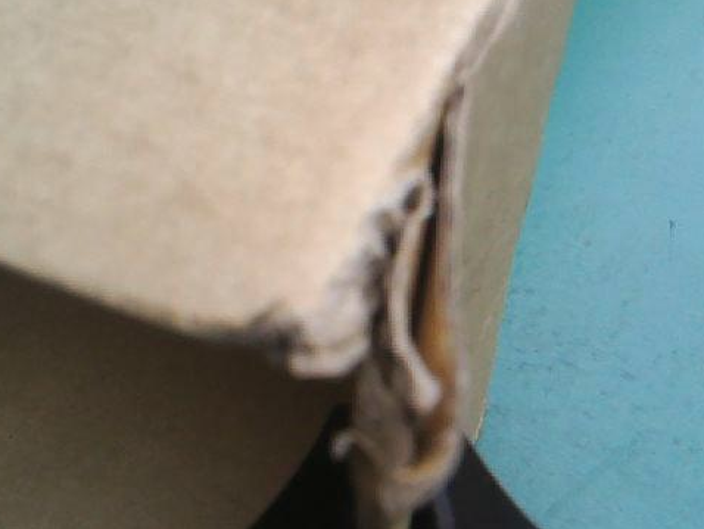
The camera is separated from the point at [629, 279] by 27.5 centimeters.
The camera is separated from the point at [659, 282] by 27.4 centimeters.
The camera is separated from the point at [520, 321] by 26.8 centimeters.
